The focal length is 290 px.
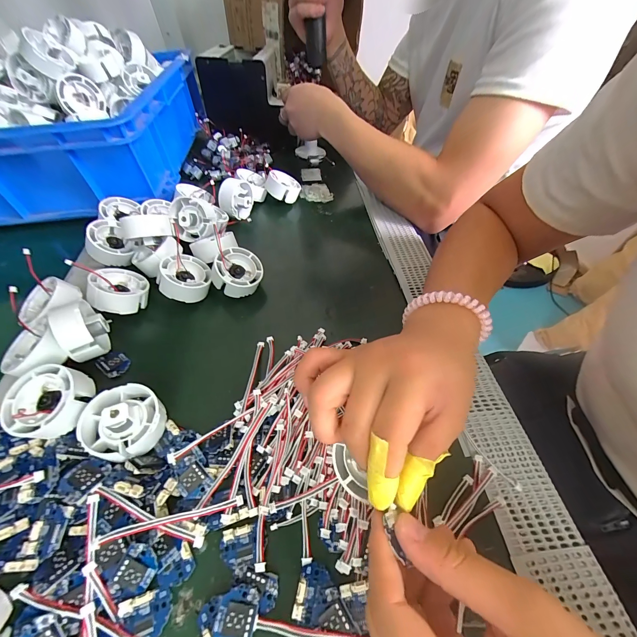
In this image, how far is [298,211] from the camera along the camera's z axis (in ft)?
1.577

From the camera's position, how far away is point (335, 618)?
16.7 cm

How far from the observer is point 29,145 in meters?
0.344

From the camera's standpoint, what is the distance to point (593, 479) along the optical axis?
267 mm

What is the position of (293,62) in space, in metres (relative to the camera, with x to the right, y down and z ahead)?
(-0.071, -0.734, 0.841)

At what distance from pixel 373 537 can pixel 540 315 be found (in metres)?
1.362

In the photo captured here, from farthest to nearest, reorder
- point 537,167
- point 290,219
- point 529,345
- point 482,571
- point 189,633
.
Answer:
point 529,345, point 290,219, point 537,167, point 189,633, point 482,571

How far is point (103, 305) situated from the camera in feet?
0.958

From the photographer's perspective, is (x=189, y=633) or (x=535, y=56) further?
(x=535, y=56)

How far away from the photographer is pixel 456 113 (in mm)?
470

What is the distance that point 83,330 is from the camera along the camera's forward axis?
0.841 ft

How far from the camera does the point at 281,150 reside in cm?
60.4

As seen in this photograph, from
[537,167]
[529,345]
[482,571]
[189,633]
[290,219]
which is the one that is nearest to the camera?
[482,571]

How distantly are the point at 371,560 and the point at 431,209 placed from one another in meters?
0.422

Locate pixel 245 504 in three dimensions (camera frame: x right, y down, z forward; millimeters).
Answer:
(-51, 130, 206)

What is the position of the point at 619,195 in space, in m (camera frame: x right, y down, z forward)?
(0.200, -0.082, 0.195)

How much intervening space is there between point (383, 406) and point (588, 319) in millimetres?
1290

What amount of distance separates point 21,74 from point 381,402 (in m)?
0.595

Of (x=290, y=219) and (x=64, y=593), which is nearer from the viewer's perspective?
(x=64, y=593)

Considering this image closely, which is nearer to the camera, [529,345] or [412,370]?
[412,370]

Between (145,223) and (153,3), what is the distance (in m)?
0.718

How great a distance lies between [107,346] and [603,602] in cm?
42.0

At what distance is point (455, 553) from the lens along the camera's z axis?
128 millimetres
